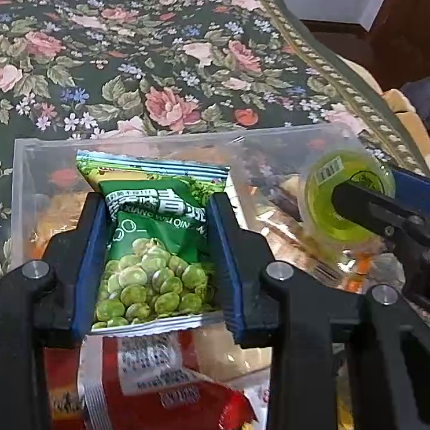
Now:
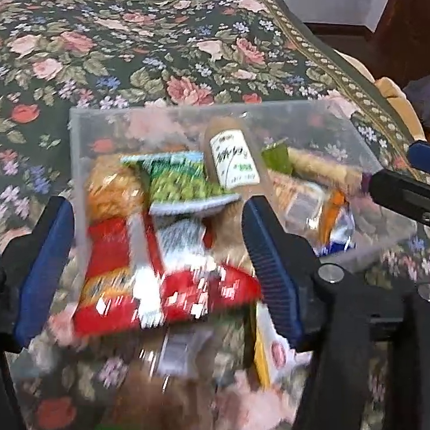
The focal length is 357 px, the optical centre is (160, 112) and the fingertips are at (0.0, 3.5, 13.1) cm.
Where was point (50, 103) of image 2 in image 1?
[4, 121]
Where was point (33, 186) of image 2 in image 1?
out of view
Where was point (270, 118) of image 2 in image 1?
[267, 142]
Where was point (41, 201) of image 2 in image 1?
out of view
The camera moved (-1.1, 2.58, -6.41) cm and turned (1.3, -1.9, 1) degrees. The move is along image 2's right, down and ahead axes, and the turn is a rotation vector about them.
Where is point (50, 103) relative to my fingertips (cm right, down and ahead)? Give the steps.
In image 1: (4, 121)
Lens distortion: too large to triangulate
Estimated depth ≈ 35.5 cm
Right of the camera ≈ -11.4 cm
Down from the camera ≈ -0.9 cm
Offset = (right, down, depth) - fingertips = (-11.4, -0.9, 35.5) - (0.0, 3.5, 13.1) = (-11.4, -4.4, 22.4) cm
Is that point where the fingertips would close? no
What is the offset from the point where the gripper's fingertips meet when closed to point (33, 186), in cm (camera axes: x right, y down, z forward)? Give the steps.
In image 1: out of view, so can't triangulate
Estimated depth ≈ 29.0 cm
Right of the camera ≈ -11.0 cm
Down from the camera ≈ 6.4 cm
Offset = (right, down, depth) - fingertips = (-11.0, 6.4, 29.0) - (0.0, 3.5, 13.1) = (-11.0, 2.9, 15.9) cm
Is that point where the fingertips would close? no
